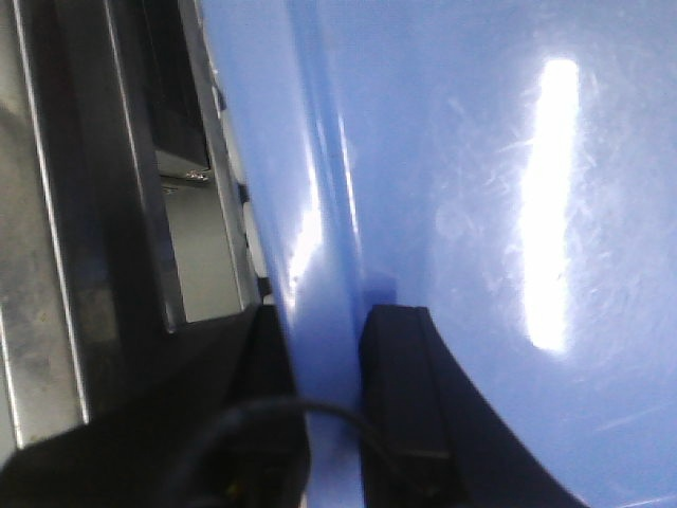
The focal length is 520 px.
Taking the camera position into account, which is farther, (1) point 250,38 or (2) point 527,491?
(1) point 250,38

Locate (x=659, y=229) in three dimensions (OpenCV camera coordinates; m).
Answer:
(0.093, -0.001, 0.147)

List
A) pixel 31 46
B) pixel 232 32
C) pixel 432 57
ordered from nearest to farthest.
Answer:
pixel 232 32 → pixel 432 57 → pixel 31 46

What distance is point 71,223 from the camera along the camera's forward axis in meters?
0.205

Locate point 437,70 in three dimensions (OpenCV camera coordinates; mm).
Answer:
(29, -42, 139)

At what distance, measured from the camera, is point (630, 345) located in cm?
15.1

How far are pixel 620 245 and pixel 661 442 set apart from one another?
0.063 metres

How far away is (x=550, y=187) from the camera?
0.142 metres

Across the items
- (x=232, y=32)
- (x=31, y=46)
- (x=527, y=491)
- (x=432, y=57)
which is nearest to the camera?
(x=527, y=491)

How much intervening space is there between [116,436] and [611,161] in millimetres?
137

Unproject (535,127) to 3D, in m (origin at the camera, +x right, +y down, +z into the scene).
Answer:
(0.055, -0.027, 0.138)

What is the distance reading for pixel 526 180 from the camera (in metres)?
0.141

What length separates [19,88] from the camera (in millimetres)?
201

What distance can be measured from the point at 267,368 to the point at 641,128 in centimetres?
12.2

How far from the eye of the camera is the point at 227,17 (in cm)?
9.0

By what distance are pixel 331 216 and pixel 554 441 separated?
10.3cm

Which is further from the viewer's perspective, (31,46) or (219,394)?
(31,46)

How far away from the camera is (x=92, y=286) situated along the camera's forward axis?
0.208m

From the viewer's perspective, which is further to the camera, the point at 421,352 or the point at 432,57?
the point at 432,57

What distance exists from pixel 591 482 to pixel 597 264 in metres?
0.064

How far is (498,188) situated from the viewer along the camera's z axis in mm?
141

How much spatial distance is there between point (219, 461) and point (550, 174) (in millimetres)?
113

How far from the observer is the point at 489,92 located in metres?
0.137
